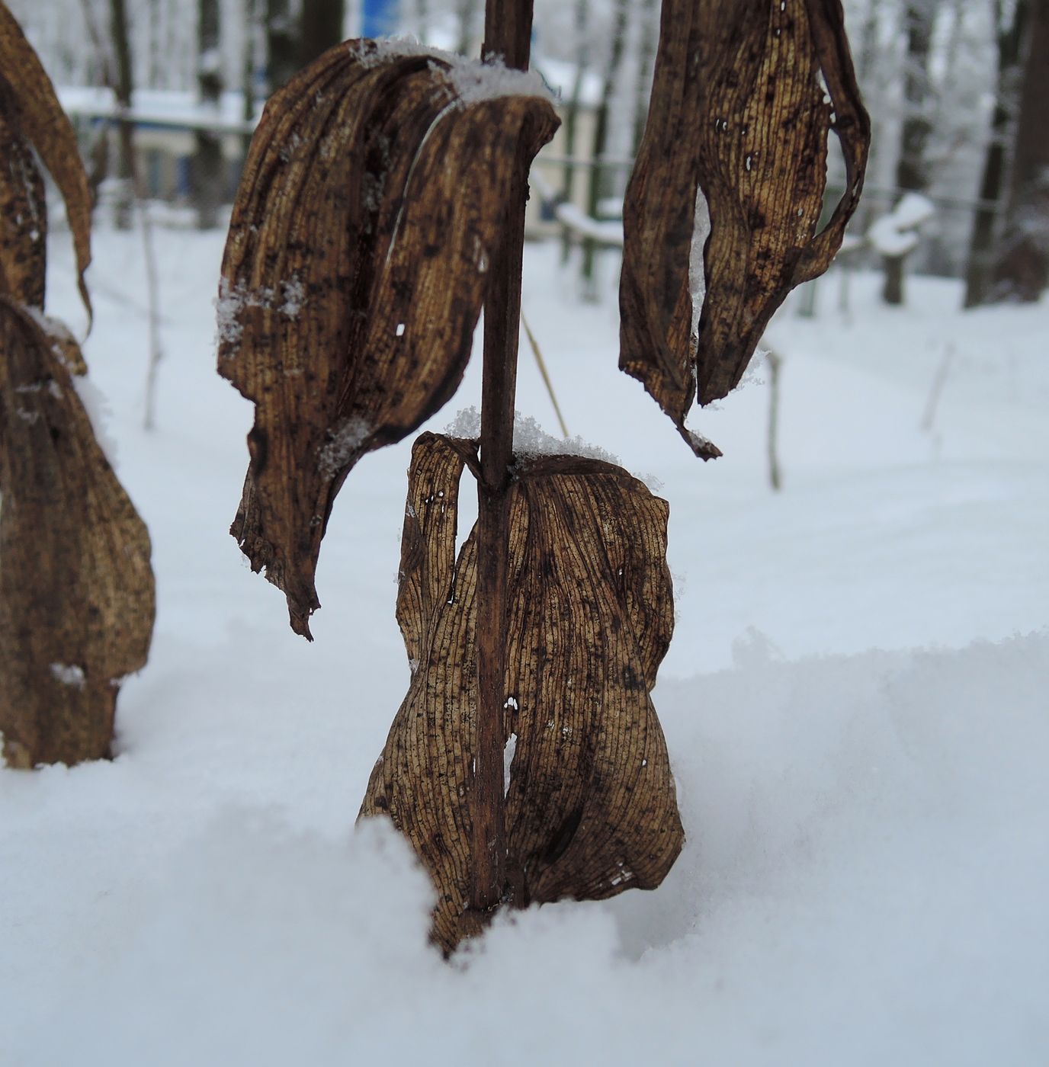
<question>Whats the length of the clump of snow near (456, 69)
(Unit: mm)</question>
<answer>around 30 mm</answer>
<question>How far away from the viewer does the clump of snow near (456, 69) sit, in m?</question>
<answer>around 0.206 m</answer>
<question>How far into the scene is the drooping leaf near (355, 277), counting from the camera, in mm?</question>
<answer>around 210 mm</answer>
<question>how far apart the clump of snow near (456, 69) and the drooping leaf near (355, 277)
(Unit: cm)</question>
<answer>around 3.3 cm</answer>
